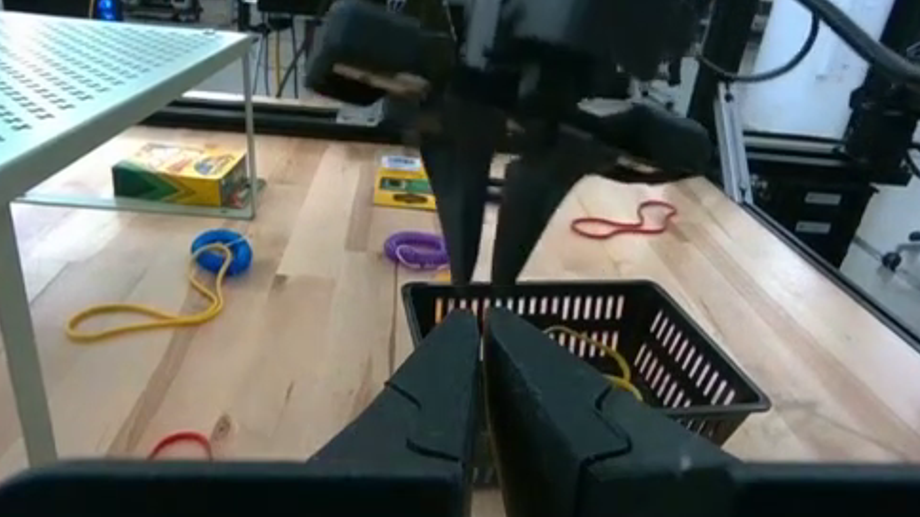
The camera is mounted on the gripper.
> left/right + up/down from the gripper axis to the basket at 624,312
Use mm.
Right: 109 mm, down: 123 mm
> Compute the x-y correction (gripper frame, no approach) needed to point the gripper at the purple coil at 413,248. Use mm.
Left: 21 mm, down: 134 mm
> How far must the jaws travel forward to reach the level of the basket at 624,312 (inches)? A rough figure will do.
9 in
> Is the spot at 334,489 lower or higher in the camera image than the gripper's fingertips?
Lower
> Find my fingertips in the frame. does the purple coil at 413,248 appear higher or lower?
Higher
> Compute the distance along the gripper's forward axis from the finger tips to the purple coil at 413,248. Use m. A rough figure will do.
0.37 m
